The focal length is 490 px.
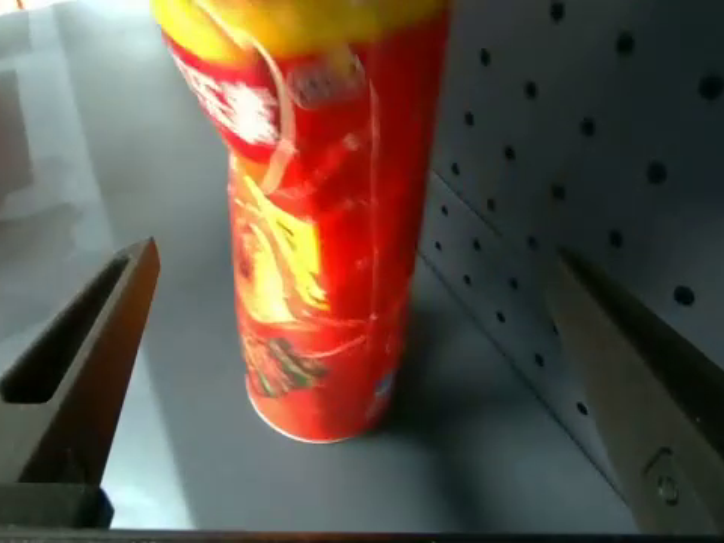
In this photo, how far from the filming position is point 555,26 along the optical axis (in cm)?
14.3

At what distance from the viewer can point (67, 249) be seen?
0.287 meters

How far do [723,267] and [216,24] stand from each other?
0.127 meters

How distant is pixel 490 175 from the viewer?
0.193 metres

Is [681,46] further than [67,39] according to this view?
No

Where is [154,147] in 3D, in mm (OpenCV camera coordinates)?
(-156, -93, 358)

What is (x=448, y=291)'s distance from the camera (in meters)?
0.279

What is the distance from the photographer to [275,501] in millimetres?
208

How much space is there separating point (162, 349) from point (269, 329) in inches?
4.95

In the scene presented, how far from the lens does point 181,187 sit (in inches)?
12.98

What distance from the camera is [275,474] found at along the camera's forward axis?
8.46 inches

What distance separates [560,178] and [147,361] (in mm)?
204

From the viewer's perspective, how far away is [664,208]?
0.137 meters

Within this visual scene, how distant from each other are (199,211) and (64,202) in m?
0.092

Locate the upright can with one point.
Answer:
(319, 272)

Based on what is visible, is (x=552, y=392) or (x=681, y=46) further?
(x=552, y=392)

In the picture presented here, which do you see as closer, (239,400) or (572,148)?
(572,148)

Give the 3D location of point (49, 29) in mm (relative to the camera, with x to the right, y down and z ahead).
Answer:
(-313, -243, 466)
